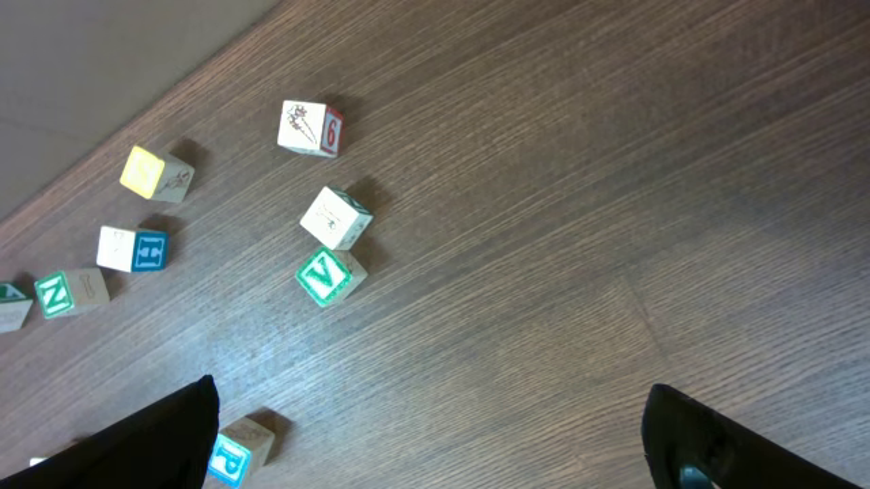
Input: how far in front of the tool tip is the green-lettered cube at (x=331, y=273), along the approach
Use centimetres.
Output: 17.4 cm
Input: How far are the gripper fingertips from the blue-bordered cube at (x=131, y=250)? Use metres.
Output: 0.303 m
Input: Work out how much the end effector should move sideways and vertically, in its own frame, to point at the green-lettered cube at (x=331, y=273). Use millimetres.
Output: 64 mm left / 62 mm down
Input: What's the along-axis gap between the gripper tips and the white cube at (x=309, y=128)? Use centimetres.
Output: 21.4 cm
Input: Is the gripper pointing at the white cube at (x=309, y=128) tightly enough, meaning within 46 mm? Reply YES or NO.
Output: NO
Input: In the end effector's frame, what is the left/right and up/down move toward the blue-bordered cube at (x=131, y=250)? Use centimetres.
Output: 21.4 cm left / 6.2 cm down
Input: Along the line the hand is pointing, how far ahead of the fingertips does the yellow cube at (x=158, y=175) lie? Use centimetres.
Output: 22.3 cm
